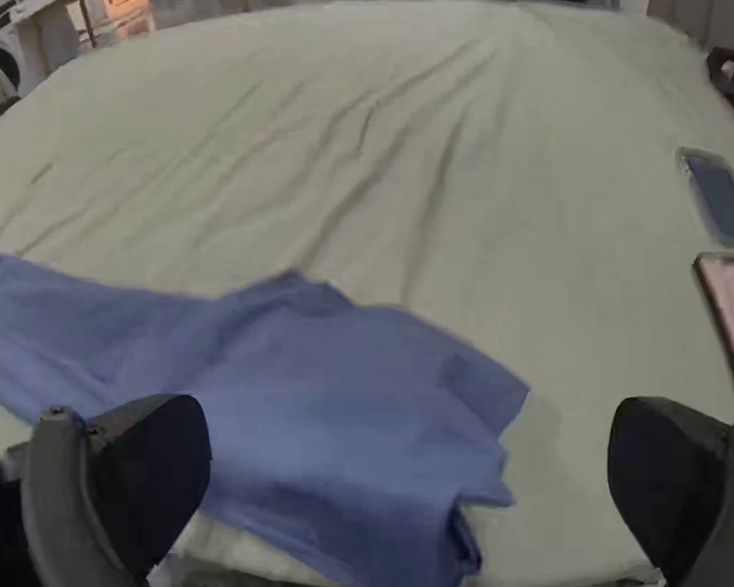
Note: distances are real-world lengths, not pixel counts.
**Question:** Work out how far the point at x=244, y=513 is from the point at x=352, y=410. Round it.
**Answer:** about 3 inches

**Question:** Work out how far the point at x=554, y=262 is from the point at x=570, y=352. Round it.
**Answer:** about 3 inches

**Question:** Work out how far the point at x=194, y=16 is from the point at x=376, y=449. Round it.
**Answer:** about 201 inches

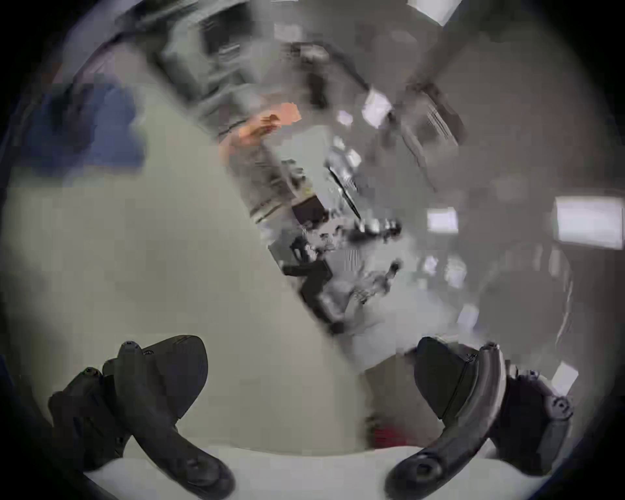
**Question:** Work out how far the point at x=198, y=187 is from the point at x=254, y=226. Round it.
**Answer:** about 19 inches

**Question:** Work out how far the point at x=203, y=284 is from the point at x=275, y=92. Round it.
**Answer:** about 324 inches

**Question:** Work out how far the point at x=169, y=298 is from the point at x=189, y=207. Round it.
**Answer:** about 14 inches

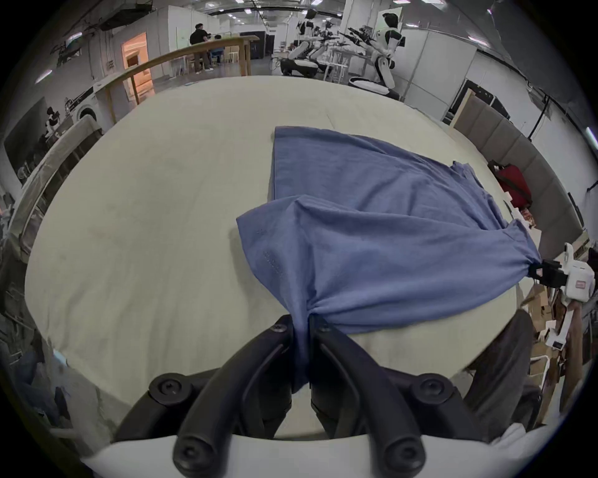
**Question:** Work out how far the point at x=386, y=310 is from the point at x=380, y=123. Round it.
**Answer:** about 19 inches

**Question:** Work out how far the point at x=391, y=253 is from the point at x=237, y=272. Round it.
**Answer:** about 6 inches

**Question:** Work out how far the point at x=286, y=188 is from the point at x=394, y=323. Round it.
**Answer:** about 7 inches

